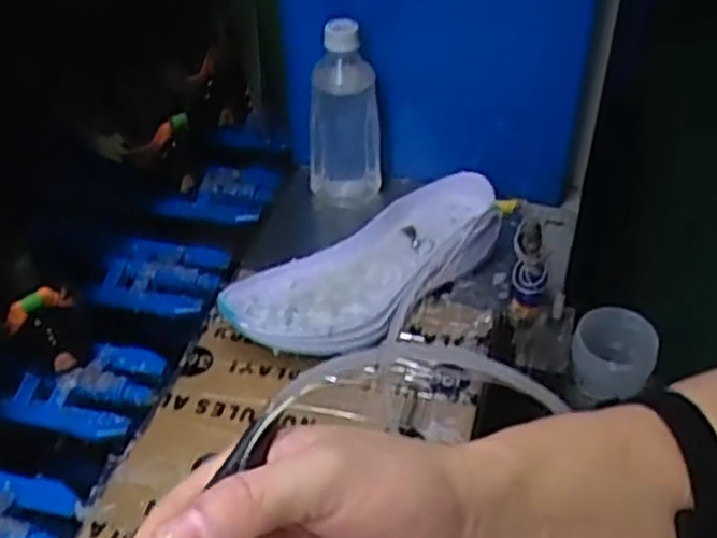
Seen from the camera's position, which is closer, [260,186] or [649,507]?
[649,507]

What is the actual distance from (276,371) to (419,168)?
0.53 metres

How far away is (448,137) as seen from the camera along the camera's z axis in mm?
1029

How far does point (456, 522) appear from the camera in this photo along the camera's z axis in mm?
297

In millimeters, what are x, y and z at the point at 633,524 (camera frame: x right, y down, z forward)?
(111, 103, 330)

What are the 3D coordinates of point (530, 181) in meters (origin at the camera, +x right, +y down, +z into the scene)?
(0.227, -0.116, 1.079)

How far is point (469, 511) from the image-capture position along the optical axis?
29.9 cm

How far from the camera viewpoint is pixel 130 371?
2.356ft

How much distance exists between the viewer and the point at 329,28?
752 millimetres

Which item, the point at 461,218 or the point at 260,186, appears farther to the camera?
the point at 260,186

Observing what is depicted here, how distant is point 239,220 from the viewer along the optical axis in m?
0.89

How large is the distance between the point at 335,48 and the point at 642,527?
0.54 metres

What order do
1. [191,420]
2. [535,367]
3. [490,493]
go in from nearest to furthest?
[490,493] < [191,420] < [535,367]

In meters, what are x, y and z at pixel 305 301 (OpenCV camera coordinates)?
(-0.044, 0.027, 0.684)

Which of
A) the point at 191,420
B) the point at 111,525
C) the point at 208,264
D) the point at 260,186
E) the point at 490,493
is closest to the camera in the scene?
the point at 490,493

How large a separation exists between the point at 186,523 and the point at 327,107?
58.6 cm

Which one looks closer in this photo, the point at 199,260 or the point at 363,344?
the point at 363,344

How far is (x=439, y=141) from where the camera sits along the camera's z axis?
1050 mm

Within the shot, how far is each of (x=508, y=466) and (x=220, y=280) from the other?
0.53 m

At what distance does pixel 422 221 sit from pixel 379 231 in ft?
0.14

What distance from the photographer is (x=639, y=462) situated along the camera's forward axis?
33.9cm

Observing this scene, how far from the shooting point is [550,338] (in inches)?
31.08

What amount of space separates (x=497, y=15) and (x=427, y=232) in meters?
0.20
